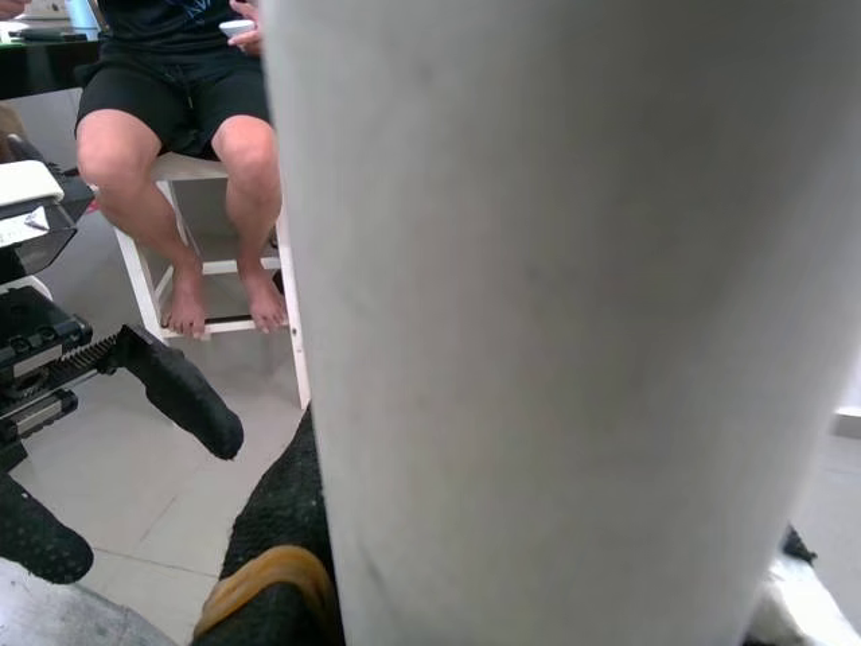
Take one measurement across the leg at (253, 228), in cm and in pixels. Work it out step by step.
Real size ≈ 48.1 cm
Opposite edges: (241, 116), (265, 332)
Apparent size = √((265 − 241)² + (332 − 116)²) = 217 px
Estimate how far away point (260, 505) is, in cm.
6.8
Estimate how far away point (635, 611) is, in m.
0.060
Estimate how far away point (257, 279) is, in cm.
124.1
